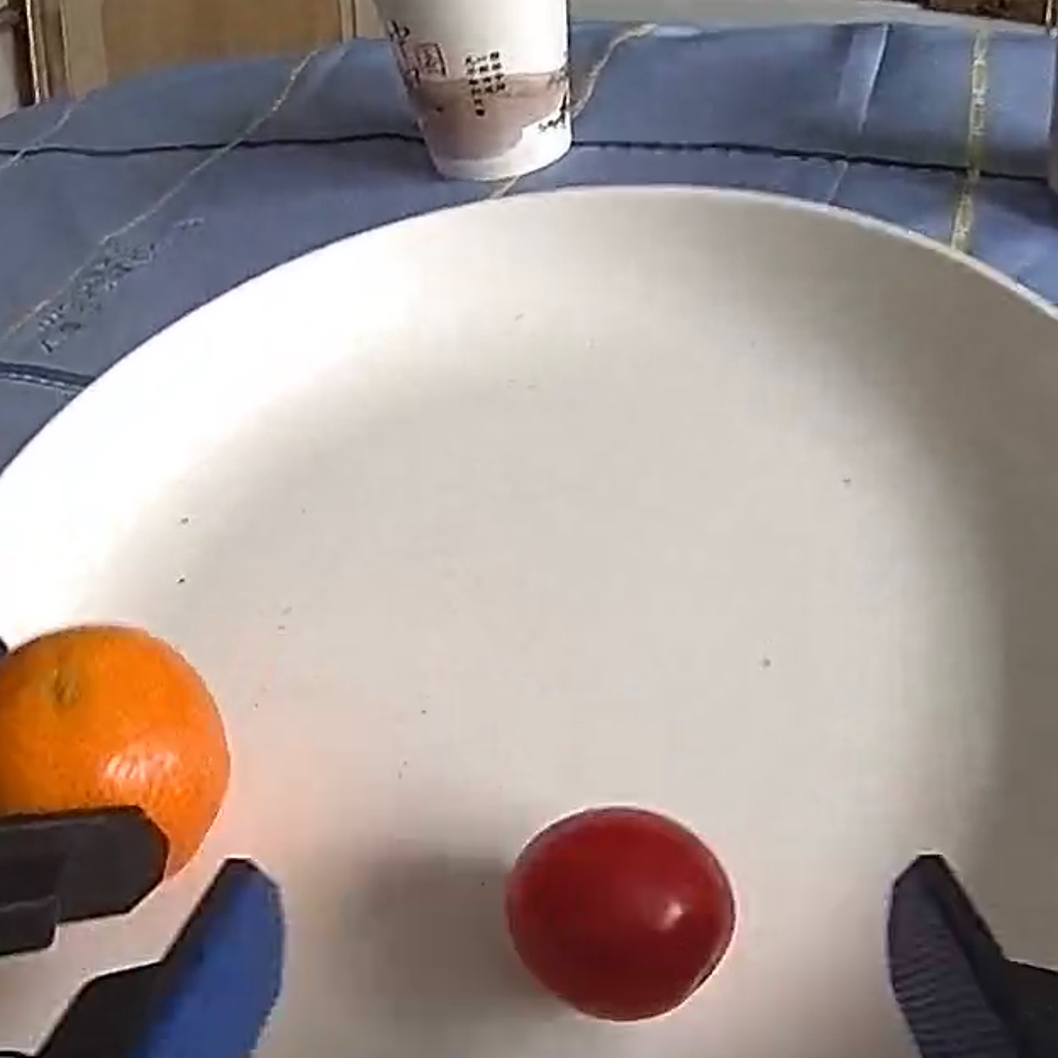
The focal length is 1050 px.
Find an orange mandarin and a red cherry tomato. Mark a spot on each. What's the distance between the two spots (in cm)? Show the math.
Orange mandarin: pixel (97, 735), depth ~ 15.2 cm
Red cherry tomato: pixel (619, 913), depth ~ 13.3 cm
Gap in the image plane ~ 8.4 cm
Depth gap = 15.2 - 13.3 = 1.9 cm
Straight-line distance = sqrt(gap in the image plane**2 + depth gap**2) = sqrt(8.4**2 + 1.9**2) = 8.6 cm
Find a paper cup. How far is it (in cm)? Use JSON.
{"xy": [478, 48], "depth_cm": 31.0}
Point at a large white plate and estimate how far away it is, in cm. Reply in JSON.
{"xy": [670, 468], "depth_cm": 22.7}
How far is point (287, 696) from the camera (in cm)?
20.1
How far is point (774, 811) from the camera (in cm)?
17.3
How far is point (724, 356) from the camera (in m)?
0.242
